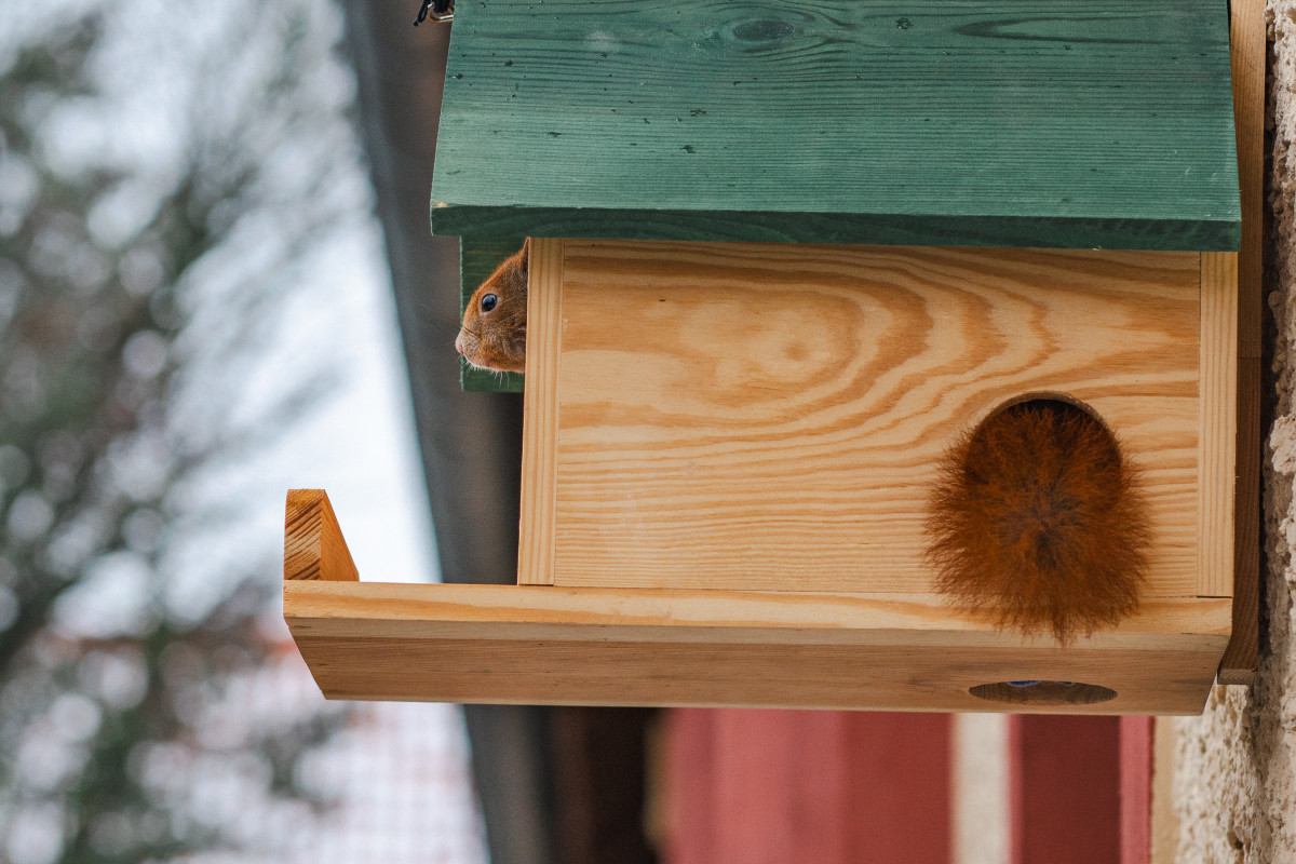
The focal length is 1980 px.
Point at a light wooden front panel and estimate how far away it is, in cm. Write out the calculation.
Position in the image: (825, 401)
Edge pixels: (530, 436), (1193, 359)
Apparent size = sqrt((1193 - 530)^2 + (436 - 359)^2) = 667 px
Real size ≈ 28.5 cm
Distance = focal length * real size / apparent size = 1980 * 28.5 / 667 = 84.6 cm
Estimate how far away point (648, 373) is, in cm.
84.7
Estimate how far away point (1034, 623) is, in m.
0.807
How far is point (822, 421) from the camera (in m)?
0.844
